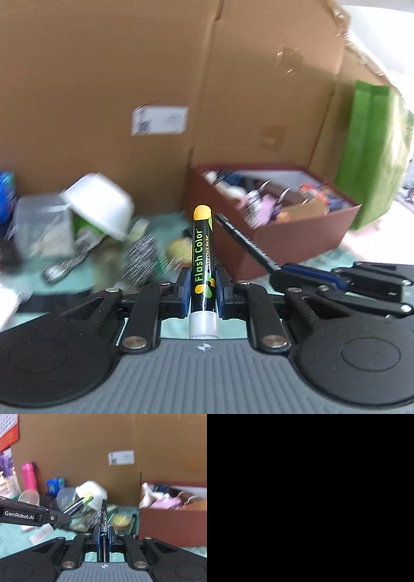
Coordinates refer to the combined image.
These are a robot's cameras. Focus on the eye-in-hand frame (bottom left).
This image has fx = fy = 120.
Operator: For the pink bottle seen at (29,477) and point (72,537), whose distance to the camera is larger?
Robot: The pink bottle seen at (29,477)
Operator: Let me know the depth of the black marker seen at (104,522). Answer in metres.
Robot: 0.137m
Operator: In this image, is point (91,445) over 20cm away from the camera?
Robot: Yes
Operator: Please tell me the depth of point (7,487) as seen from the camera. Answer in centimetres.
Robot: 60.8cm
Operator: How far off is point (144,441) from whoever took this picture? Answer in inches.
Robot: 12.8in
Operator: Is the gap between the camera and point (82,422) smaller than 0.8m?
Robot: Yes
